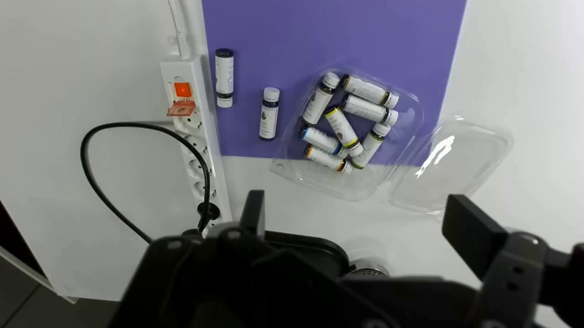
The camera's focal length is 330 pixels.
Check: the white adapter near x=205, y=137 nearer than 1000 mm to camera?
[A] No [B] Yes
B
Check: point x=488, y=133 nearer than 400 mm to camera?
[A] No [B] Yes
A
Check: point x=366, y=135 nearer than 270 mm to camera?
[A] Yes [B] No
B
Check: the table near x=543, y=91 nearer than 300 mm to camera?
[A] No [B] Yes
A
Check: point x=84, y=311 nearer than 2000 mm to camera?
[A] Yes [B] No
A
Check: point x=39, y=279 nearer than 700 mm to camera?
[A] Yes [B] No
B
